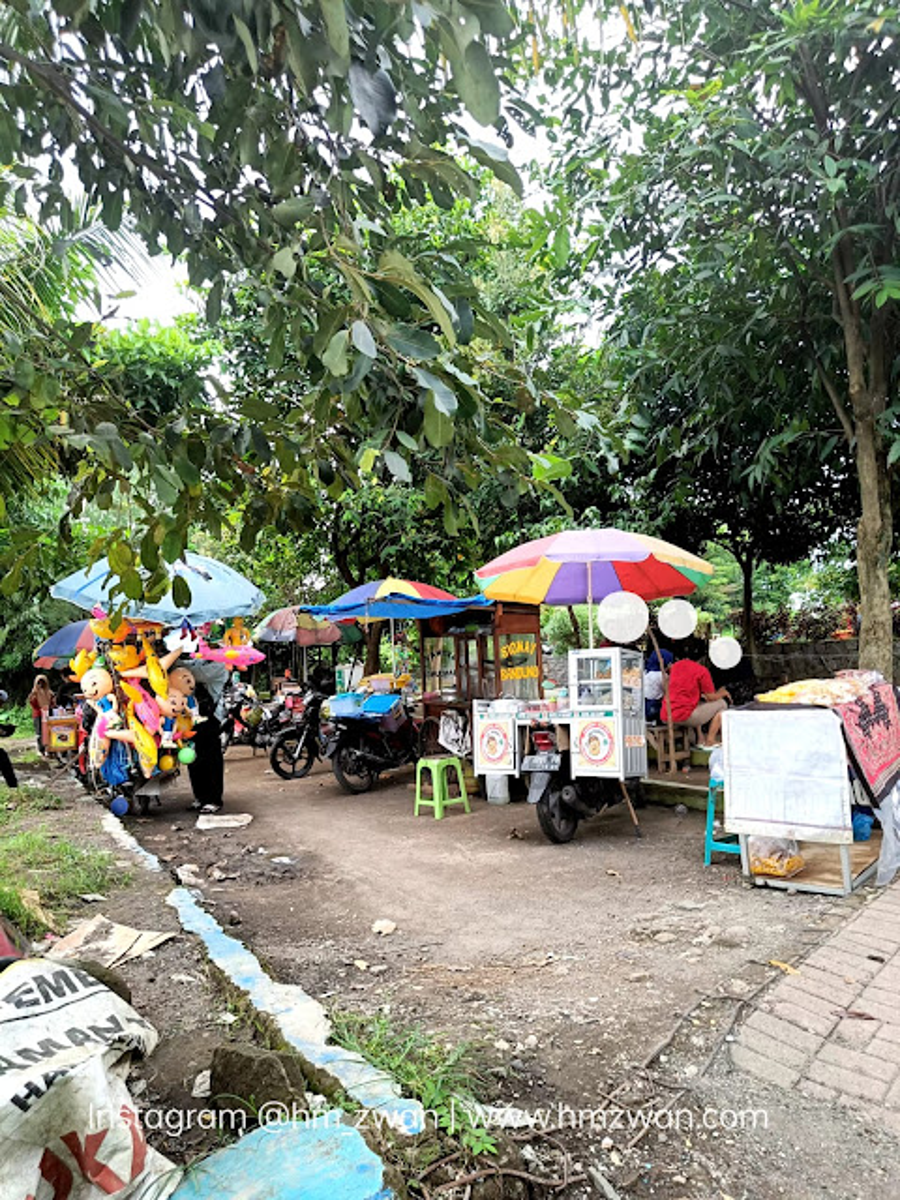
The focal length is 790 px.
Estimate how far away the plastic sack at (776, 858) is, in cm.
477.0
